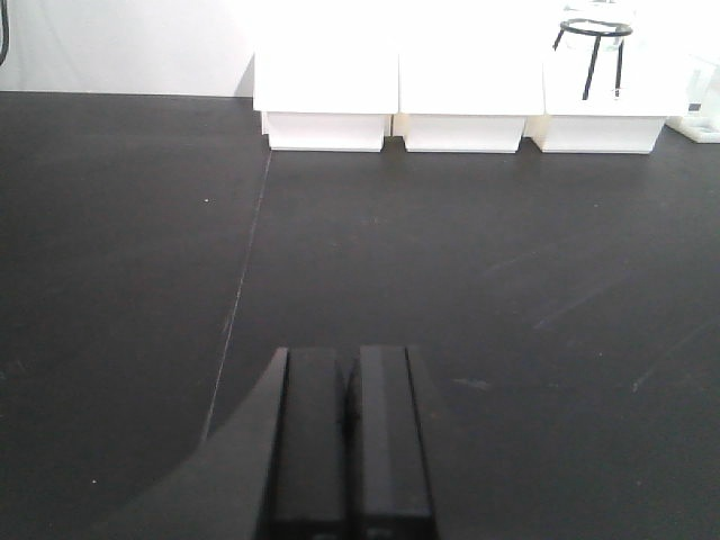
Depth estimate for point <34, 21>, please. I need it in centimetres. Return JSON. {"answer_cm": 75.6}
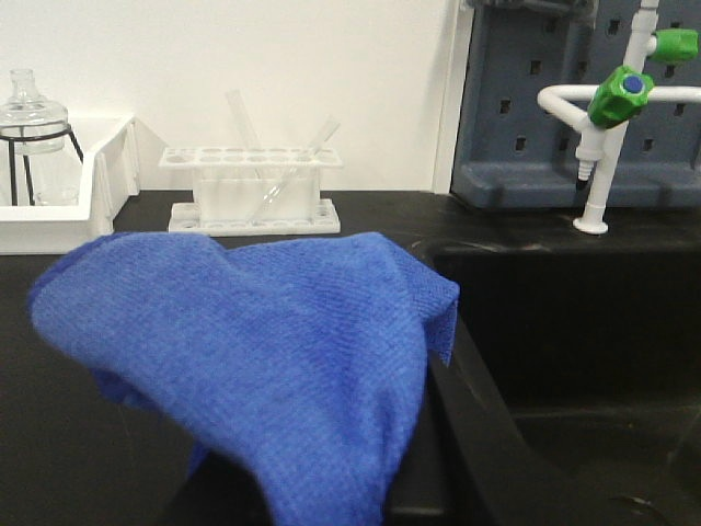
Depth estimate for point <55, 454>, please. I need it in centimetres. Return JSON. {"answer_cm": 38.1}
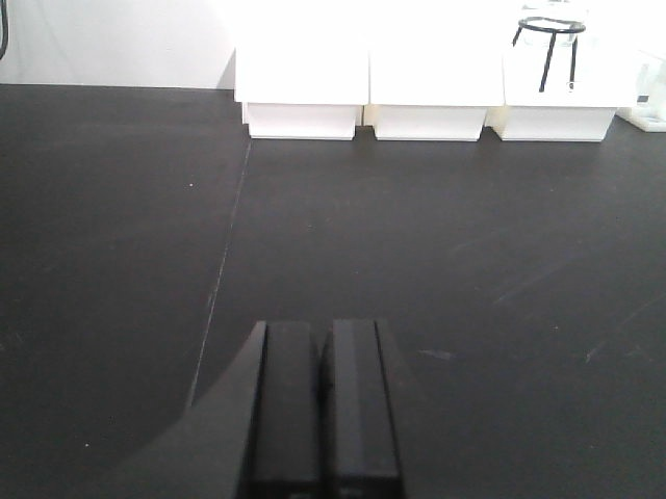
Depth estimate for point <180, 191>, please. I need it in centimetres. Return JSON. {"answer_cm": 51.3}
